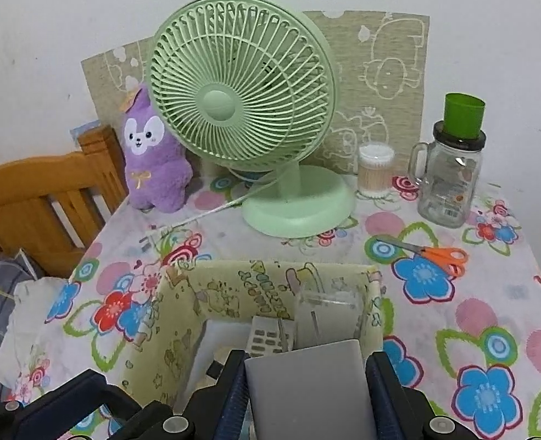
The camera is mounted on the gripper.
### In this image, which is closer: the surface at (44, 340) or the surface at (372, 198)?
A: the surface at (44, 340)
B: the surface at (372, 198)
A

### In this image, which is closer: the surface at (209, 128) or the surface at (30, 317)?
A: the surface at (209, 128)
B: the surface at (30, 317)
A

### In this image, which is closer: the surface at (94, 251) or the surface at (401, 28)?
A: the surface at (94, 251)
B: the surface at (401, 28)
B

### Taking depth into account, what's the distance between the surface at (94, 251) and the surface at (44, 340)?
A: 84 mm
B: 40 mm
C: 179 mm
C

